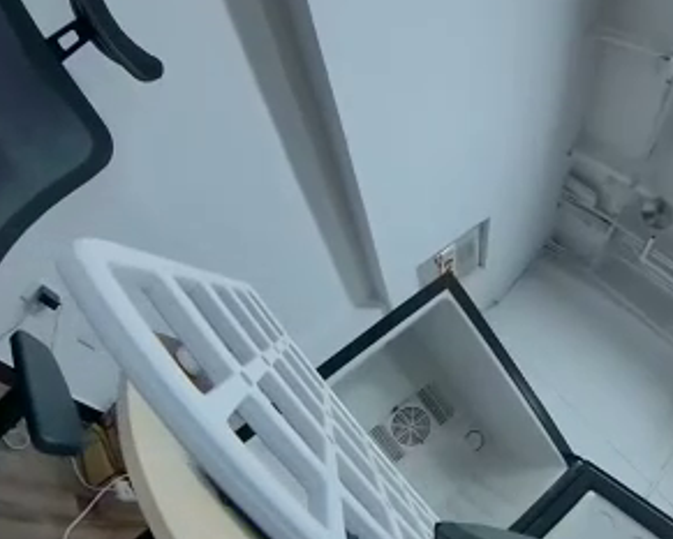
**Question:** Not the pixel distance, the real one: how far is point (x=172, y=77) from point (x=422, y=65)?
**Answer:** approx. 0.730 m

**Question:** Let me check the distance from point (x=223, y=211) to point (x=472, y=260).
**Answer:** approx. 1.383 m

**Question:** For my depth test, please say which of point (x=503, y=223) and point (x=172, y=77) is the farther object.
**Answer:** point (x=503, y=223)

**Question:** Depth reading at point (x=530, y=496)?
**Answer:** approx. 0.421 m

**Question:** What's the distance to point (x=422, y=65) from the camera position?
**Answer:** approx. 1.095 m

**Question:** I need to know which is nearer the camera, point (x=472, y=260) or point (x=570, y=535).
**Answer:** point (x=570, y=535)

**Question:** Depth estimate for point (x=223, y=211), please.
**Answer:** approx. 1.128 m

